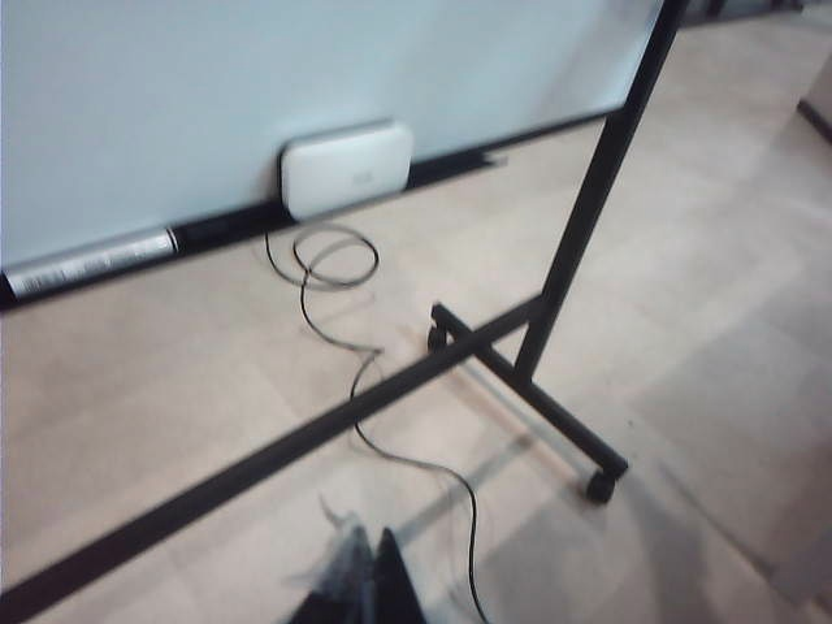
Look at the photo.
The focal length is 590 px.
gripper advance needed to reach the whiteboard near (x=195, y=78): 0.36 m
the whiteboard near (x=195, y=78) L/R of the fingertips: left
